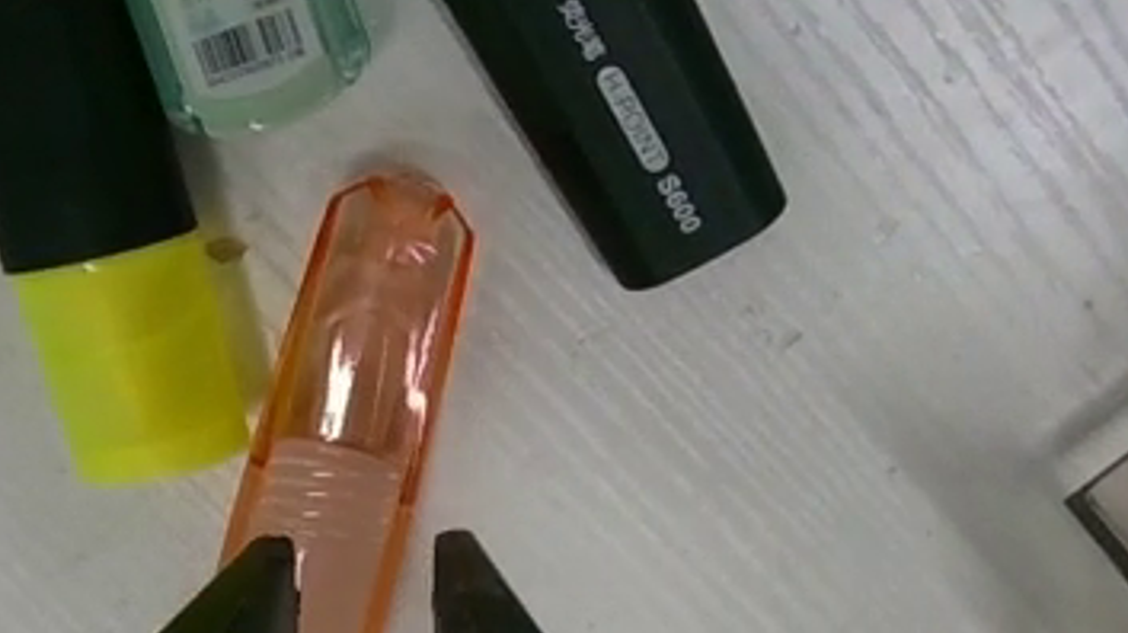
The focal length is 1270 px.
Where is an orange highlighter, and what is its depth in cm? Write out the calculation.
Pixel: (378, 356)
Opposite edges: (261, 426), (422, 466)
Apparent span = √((422 − 261)² + (466 − 426)²) = 166 px
Real span ≈ 2.3 cm
Depth = focal length × real span ÷ apparent span = 1270 × 2.3 ÷ 166 = 17.6 cm
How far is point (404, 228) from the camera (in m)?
0.17
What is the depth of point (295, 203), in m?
0.18
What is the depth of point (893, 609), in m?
0.19
